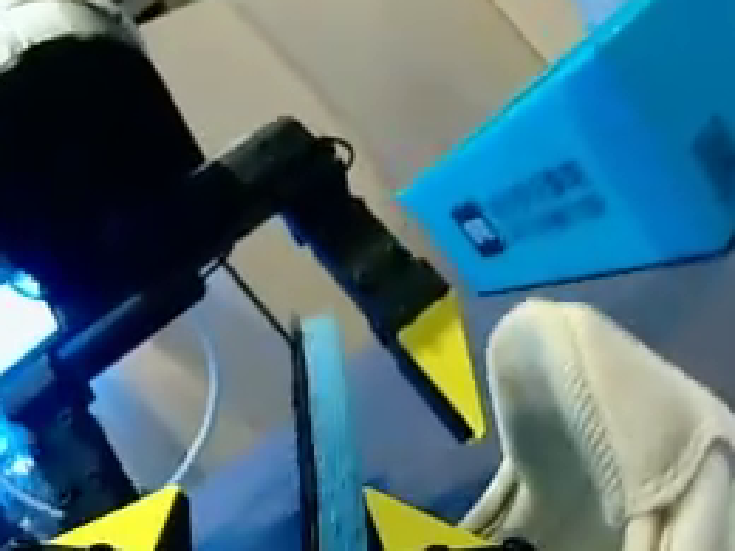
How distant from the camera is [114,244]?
0.168 meters

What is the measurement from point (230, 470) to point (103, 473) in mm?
630

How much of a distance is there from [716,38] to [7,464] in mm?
2221

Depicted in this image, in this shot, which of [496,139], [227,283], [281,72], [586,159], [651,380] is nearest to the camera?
[651,380]

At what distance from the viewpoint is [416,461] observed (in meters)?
0.390

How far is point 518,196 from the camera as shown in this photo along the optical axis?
45.5cm

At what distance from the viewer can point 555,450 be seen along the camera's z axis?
106mm

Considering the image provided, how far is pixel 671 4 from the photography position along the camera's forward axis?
0.317 m

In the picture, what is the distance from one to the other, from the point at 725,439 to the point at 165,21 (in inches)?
84.19

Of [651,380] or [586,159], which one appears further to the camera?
[586,159]

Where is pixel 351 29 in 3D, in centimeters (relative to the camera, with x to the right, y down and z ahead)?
(-3.5, -89.5, 204.6)

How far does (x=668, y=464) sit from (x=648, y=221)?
30.9 cm

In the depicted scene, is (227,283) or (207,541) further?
(227,283)

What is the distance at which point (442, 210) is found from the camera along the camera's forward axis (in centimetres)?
57.9

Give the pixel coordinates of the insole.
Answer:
(323, 541)

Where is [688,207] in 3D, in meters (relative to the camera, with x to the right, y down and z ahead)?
(0.191, -0.039, 0.314)

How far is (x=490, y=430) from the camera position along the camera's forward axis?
0.356 m

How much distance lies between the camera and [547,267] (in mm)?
488
